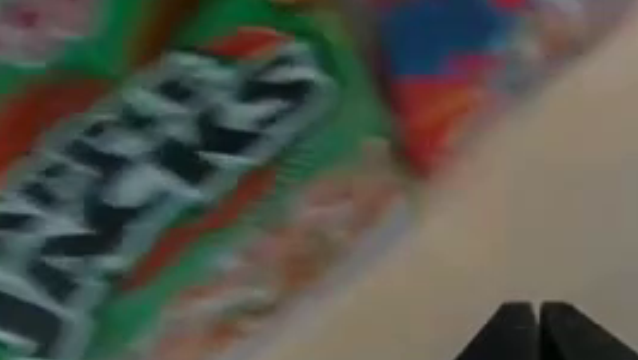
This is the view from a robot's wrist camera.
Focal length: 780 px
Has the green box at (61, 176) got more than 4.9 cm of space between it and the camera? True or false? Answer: True
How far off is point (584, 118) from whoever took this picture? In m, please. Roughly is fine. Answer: 0.17 m
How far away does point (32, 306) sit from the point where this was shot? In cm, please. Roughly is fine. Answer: 11 cm
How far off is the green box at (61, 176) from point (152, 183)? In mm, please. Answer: 13 mm
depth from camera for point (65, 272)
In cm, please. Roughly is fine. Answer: 11 cm
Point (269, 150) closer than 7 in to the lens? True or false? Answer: True
